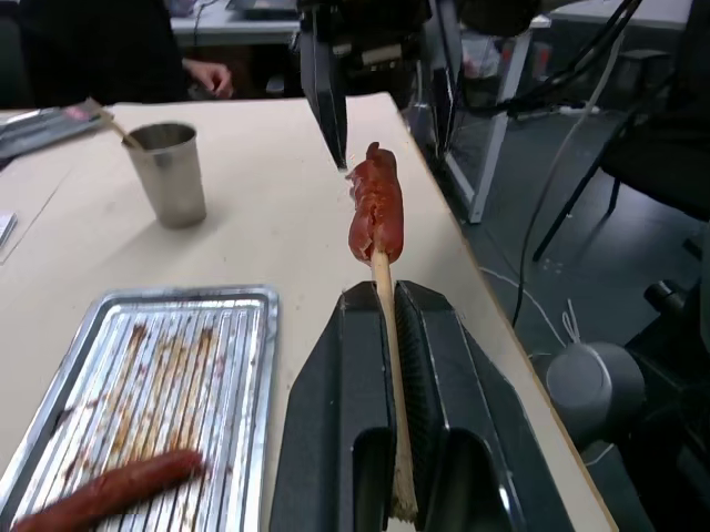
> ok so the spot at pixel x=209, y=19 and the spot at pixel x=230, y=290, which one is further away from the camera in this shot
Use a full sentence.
In this photo, of the spot at pixel x=209, y=19 and the spot at pixel x=230, y=290, the more distant one is the spot at pixel x=209, y=19.
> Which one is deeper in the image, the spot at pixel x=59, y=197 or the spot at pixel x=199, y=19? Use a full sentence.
Measured from the camera, the farther of the spot at pixel x=199, y=19 and the spot at pixel x=59, y=197 is the spot at pixel x=199, y=19.
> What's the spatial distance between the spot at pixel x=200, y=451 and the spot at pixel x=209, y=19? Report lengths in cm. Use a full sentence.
As the crow flies, the spot at pixel x=200, y=451 to the spot at pixel x=209, y=19 is 107.4 centimetres.
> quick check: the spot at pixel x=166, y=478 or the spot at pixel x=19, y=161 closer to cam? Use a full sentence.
Of the spot at pixel x=166, y=478 and the spot at pixel x=19, y=161, nearest the camera position is the spot at pixel x=166, y=478.
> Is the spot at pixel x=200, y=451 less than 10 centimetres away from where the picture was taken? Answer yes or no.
No.
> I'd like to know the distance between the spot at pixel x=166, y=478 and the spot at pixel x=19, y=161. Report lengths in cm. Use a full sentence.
Measured in 3D, the distance from the spot at pixel x=166, y=478 to the spot at pixel x=19, y=161 is 50.2 centimetres.
